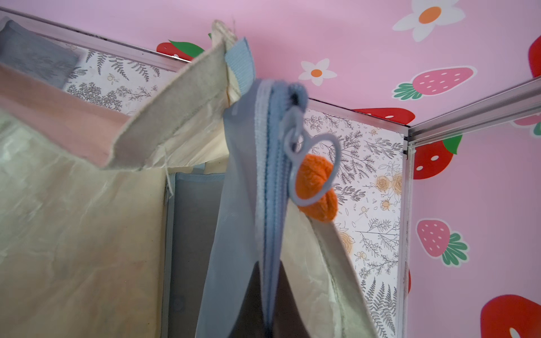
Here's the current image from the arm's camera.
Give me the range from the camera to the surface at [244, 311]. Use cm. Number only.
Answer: 6.4
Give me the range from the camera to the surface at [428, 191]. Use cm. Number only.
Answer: 39.4
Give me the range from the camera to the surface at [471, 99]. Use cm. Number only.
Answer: 31.3
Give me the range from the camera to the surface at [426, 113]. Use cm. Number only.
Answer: 37.0
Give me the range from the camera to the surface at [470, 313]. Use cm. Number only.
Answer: 29.2
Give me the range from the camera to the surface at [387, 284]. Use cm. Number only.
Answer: 34.9
